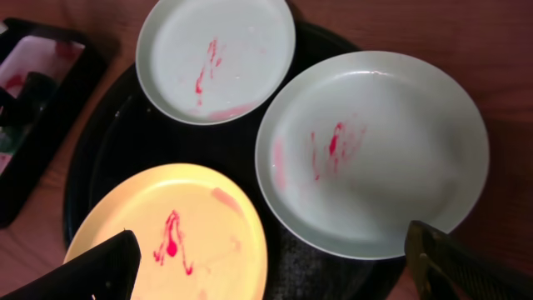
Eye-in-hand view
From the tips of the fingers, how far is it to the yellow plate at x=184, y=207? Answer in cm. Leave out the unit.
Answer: 19.0
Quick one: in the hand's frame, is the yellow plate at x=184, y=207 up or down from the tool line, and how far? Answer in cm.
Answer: 9.2 down
